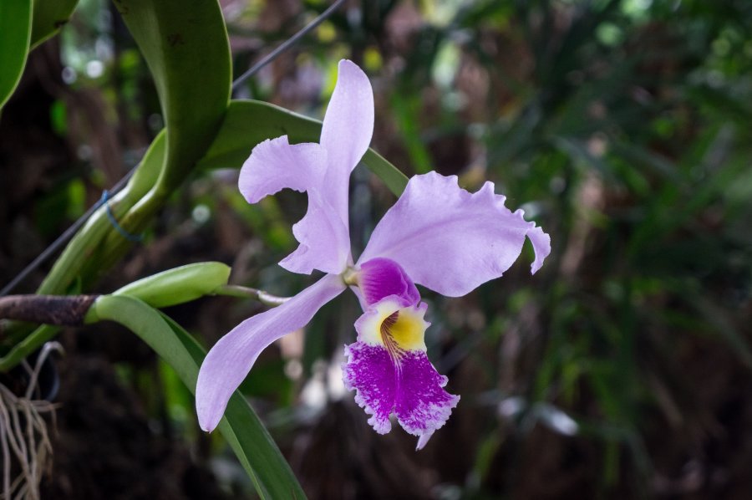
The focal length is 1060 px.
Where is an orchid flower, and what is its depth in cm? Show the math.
Location: (383, 271)
Endpoints: (356, 401), (366, 77)
Size in the image = √((366 − 356)² + (401 − 77)²) = 324 px
Real size ≈ 12.3 cm
Distance from the camera = focal length × real size ÷ size in the image = 1060 × 12.3 ÷ 324 = 40.2 cm
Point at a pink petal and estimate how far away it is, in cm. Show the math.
Location: (452, 236)
Endpoints: (375, 229), (549, 242)
Size in the image = √((549 − 375)² + (242 − 229)²) = 174 px
Real size ≈ 6.7 cm
Distance from the camera = focal length × real size ÷ size in the image = 1060 × 6.7 ÷ 174 = 40.8 cm
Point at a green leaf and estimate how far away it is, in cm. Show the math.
Location: (273, 125)
Endpoints: (221, 127), (407, 179)
Size in the image = √((407 − 221)² + (179 − 127)²) = 193 px
Real size ≈ 8.0 cm
Distance from the camera = focal length × real size ÷ size in the image = 1060 × 8.0 ÷ 193 = 43.9 cm
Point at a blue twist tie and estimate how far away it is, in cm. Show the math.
Location: (115, 221)
Endpoints: (102, 191), (134, 242)
Size in the image = √((134 − 102)² + (242 − 191)²) = 60 px
Real size ≈ 2.6 cm
Distance from the camera = focal length × real size ÷ size in the image = 1060 × 2.6 ÷ 60 = 45.9 cm
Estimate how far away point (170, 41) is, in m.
0.408
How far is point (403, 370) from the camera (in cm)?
40.9
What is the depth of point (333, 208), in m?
0.400
